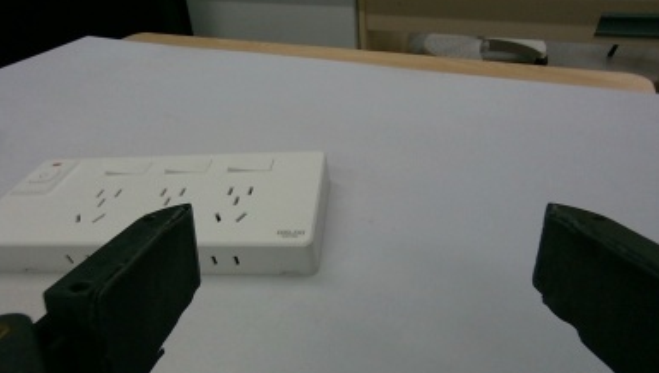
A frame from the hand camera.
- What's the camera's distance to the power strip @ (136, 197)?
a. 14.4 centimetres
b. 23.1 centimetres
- b. 23.1 centimetres
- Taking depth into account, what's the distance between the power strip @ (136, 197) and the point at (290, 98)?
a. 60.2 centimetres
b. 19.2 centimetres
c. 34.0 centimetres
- b. 19.2 centimetres
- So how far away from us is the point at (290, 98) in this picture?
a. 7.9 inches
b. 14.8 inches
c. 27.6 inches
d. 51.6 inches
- b. 14.8 inches
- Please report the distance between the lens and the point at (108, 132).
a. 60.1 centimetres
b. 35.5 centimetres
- b. 35.5 centimetres
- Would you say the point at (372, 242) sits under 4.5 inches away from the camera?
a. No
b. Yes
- a. No
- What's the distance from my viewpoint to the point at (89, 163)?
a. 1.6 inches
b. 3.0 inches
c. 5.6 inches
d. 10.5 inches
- d. 10.5 inches
